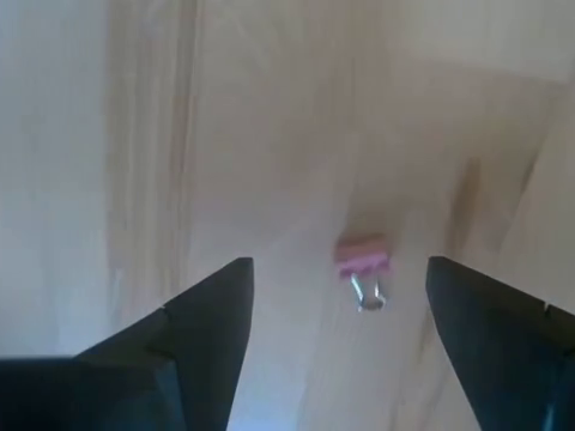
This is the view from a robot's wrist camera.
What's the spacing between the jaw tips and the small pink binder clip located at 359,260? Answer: 0.8 cm
